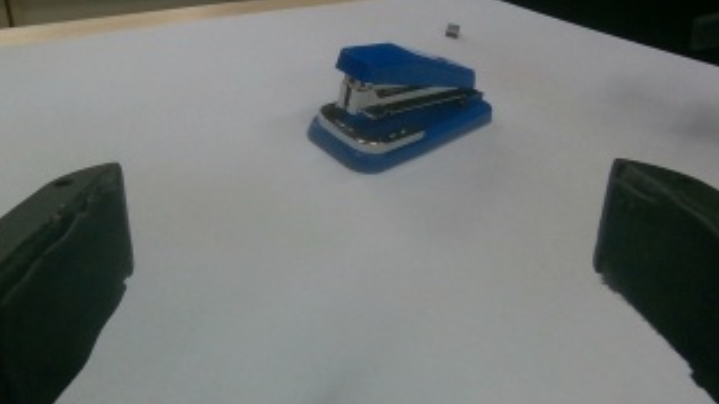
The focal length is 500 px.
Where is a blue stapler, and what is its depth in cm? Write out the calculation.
Pixel: (407, 106)
Edges: (383, 167), (425, 56)
Size in the image = √((425 - 383)² + (167 - 56)²) = 119 px
Physical size ≈ 7.0 cm
Distance = focal length · physical size / size in the image = 500 · 7.0 / 119 = 29.4 cm
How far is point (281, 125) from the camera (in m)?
0.314
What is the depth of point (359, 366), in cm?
17.2
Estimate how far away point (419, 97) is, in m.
0.309
